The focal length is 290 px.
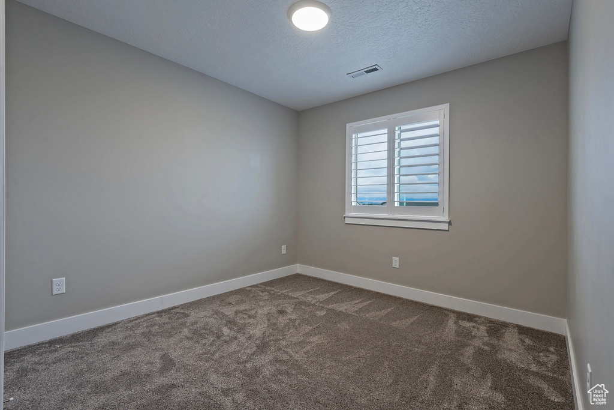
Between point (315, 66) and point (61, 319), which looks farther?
point (315, 66)

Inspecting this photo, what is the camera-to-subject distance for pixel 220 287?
11.4ft

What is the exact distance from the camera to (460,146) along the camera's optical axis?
3018mm

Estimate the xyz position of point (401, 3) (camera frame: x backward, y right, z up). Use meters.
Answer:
(-2.09, 0.68, 1.44)

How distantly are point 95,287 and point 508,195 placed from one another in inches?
151

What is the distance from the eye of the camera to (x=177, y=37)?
2.56 metres

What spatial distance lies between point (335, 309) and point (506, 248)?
5.73 ft

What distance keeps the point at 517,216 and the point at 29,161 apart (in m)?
4.10

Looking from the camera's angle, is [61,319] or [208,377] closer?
[208,377]

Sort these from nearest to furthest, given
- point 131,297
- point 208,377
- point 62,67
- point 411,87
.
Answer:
point 208,377 < point 62,67 < point 131,297 < point 411,87

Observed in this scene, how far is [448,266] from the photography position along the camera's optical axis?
3.10 m

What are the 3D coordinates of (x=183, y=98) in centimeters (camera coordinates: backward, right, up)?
(-312, -132, 115)

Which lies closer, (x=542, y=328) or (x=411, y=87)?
(x=542, y=328)

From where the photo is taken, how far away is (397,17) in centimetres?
224

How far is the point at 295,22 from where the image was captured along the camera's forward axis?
2.26 metres

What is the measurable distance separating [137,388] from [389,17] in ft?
10.00

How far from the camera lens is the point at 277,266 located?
13.9 feet

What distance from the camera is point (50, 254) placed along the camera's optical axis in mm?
2299

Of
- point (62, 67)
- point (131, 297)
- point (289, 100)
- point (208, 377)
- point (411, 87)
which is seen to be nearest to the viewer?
point (208, 377)

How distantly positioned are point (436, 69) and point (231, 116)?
7.80 feet

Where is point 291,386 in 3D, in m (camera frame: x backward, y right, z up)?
(-1.76, -0.09, -1.10)

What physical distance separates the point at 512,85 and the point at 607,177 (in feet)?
7.13

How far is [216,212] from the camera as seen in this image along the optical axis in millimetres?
3455
